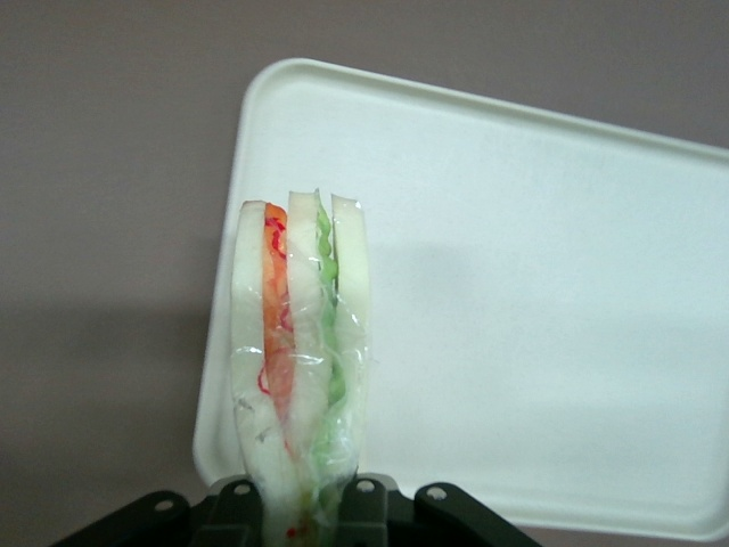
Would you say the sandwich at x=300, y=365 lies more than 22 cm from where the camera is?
No
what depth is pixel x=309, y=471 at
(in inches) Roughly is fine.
The camera is separated from pixel x=309, y=471 by 5 in.
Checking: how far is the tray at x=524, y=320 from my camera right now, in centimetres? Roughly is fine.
The camera sees the tray at x=524, y=320 at a depth of 29 cm.
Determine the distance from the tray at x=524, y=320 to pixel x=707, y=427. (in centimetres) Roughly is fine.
The actual distance between the tray at x=524, y=320 and pixel x=707, y=427 is close to 16 cm.
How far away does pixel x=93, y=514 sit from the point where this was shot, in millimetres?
The camera sees pixel x=93, y=514 at a depth of 273 mm.
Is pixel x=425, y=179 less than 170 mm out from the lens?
No
